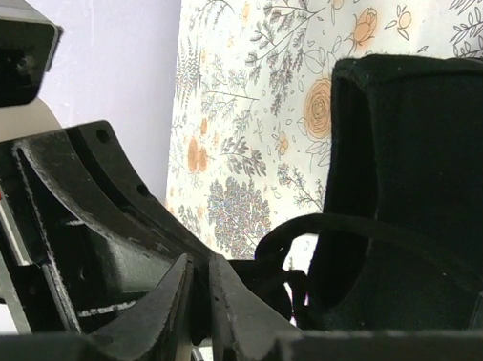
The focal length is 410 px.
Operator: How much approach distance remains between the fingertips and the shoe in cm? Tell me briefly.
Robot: That'd be 2.0 centimetres.
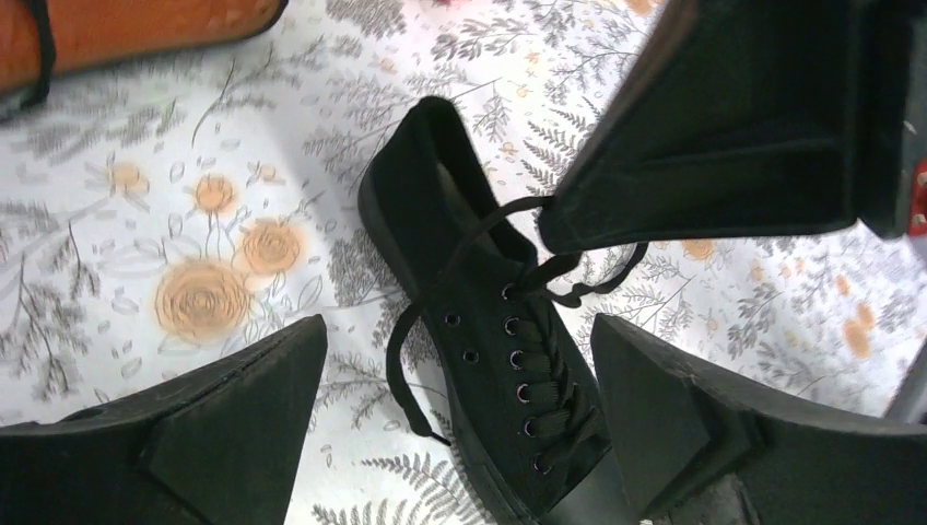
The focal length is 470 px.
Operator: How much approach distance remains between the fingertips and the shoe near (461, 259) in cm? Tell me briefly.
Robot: That'd be 6.4 centimetres.
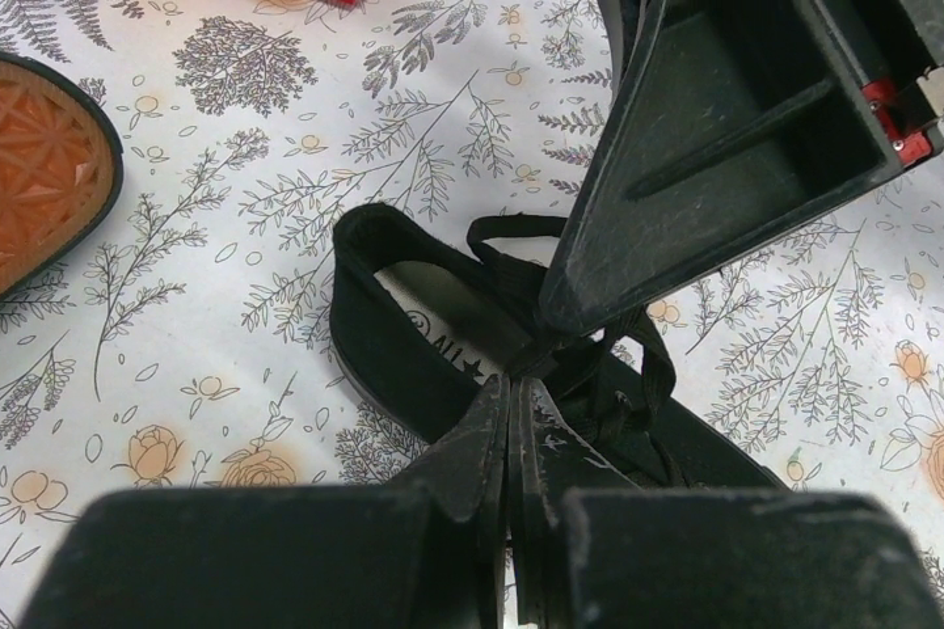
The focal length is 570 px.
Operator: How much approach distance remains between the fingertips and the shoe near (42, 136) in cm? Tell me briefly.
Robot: That'd be 8.7 centimetres.
